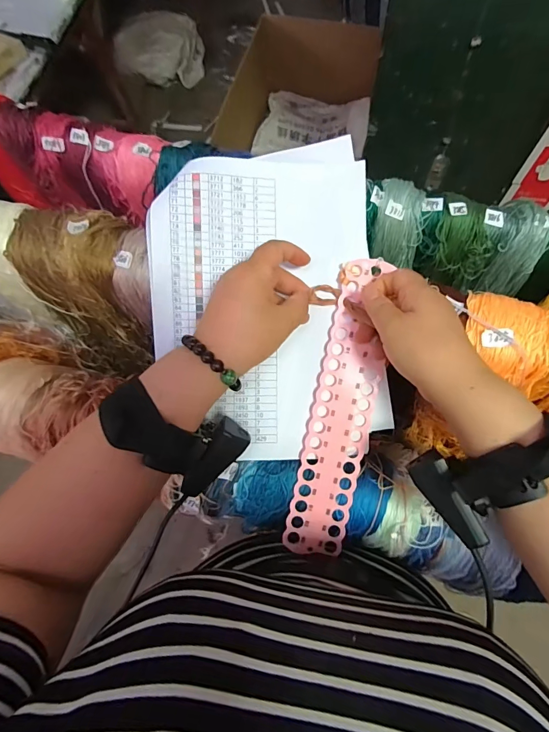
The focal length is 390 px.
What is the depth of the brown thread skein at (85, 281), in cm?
49.3
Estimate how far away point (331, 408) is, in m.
0.376
